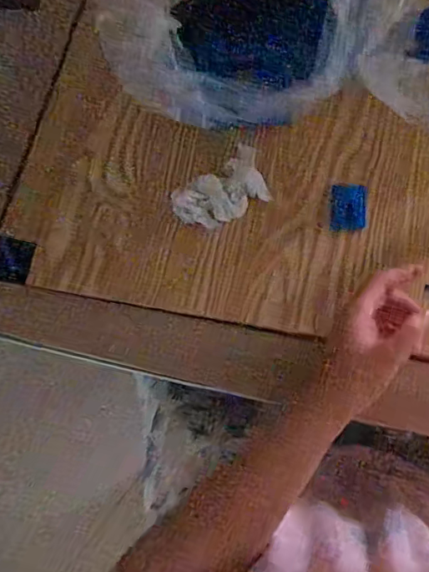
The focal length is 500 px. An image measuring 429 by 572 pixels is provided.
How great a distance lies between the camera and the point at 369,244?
1.502 ft

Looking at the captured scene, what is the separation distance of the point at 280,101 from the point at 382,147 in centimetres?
11.5

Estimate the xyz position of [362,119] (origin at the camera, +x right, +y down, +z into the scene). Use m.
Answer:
(0.155, -0.175, 0.483)

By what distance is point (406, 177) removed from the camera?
467 millimetres

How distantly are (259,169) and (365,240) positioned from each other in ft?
0.42

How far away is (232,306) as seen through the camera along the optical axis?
0.47m

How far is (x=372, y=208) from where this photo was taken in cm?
46.7

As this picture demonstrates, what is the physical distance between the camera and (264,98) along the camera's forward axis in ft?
1.57

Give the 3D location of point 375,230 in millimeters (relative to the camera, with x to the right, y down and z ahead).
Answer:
(157, -57, 461)

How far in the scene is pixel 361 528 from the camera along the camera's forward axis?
1.491 feet

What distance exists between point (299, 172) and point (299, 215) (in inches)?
1.79

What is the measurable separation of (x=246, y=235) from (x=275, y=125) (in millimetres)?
116

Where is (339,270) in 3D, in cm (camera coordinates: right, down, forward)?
(12.0, -1.7, 45.9)

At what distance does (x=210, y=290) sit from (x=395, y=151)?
231mm

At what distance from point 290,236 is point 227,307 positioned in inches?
3.53

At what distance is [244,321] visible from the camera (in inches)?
18.52

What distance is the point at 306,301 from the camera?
46.1 centimetres

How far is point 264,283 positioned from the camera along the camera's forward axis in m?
0.47
